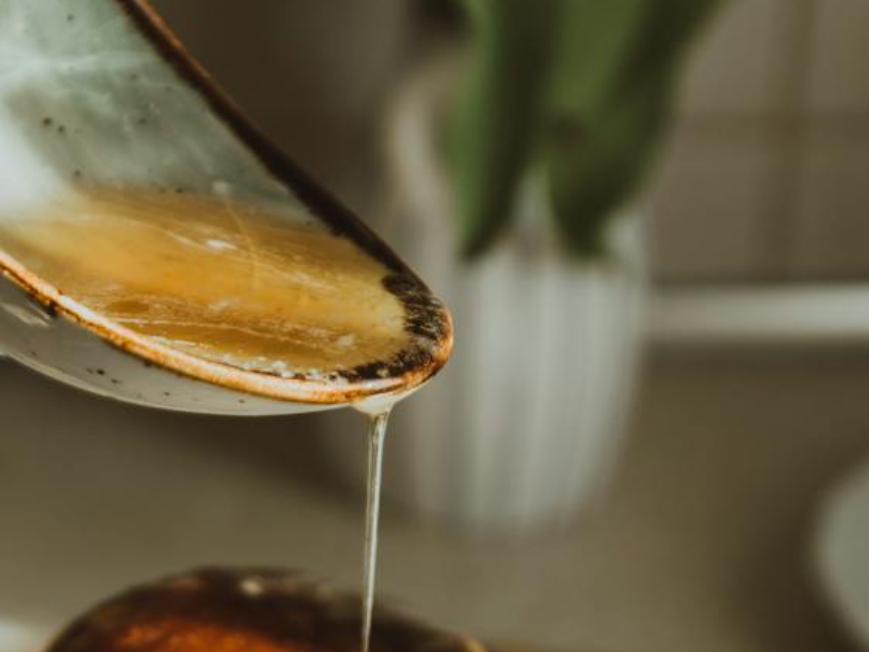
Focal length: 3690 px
What is the length of the white vase @ (508, 341) at its widest or tallest, whichever is longer in m?
Answer:
0.126
What width must the gripper clear to close on the white vase @ (508, 341) in m?
Answer:
0.068
Measure how far the white vase @ (508, 341) and the ceramic bowl @ (28, 76) are from each other. Give it in m.
Answer:
0.303
